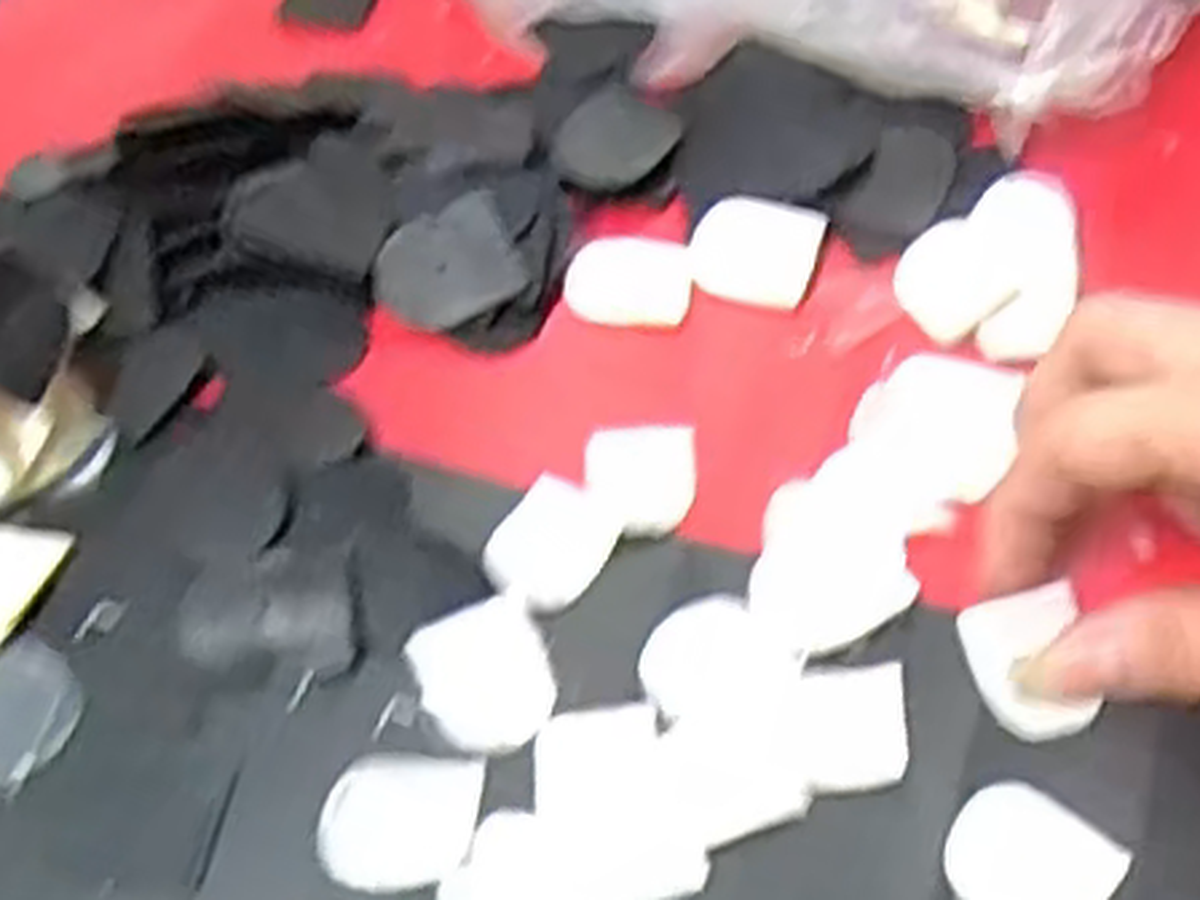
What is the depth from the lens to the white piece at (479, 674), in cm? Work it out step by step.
Opposite edges: (456, 610), (515, 749)
True size parallel to the image plane ≈ 3.1 cm
Size in the image = √((515 - 456)² + (749 - 610)²) = 151 px
Focal length ≈ 1520 px
Distance from the camera = focal length × true size / size in the image = 1520 × 3.1 / 151 = 31.2 cm
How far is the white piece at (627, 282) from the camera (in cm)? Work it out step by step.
Opposite edges: (563, 281), (692, 281)
True size parallel to the image plane ≈ 3.2 cm
Size in the image = 692 - 563 = 129 px
Distance from the camera = focal length × true size / size in the image = 1520 × 3.2 / 129 = 37.7 cm
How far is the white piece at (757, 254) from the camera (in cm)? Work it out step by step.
Opposite edges: (690, 238), (816, 265)
True size parallel to the image plane ≈ 3.2 cm
Size in the image = √((816 - 690)² + (265 - 238)²) = 129 px
Distance from the camera = focal length × true size / size in the image = 1520 × 3.2 / 129 = 37.7 cm
